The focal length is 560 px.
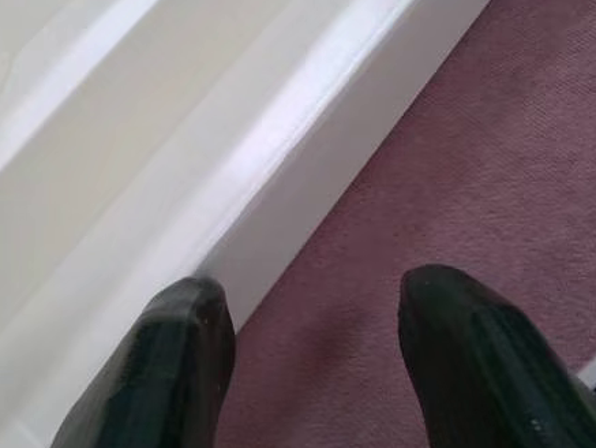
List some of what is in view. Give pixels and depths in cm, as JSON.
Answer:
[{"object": "carpet", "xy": [480, 152], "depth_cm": 13.8}]

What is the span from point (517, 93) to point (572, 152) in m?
0.020

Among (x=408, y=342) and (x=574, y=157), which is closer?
(x=408, y=342)

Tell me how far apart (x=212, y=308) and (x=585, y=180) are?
9.5cm

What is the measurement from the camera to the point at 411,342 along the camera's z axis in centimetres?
9.5

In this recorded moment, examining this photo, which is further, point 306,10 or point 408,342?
point 306,10

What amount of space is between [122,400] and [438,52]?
0.119 meters

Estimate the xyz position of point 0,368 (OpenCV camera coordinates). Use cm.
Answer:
(-6.9, 3.3, 12.4)

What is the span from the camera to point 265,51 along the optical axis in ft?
0.515

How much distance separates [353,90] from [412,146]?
1.13 inches

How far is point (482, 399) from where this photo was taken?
0.220 ft

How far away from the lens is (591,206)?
128 mm

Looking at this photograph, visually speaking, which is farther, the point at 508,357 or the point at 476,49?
the point at 476,49

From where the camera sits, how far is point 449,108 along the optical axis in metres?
0.145

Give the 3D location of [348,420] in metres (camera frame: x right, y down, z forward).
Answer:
(0.011, 0.041, 0.117)

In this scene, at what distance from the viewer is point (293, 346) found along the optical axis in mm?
124

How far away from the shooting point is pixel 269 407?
120mm

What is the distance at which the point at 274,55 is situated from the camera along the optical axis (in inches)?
6.14
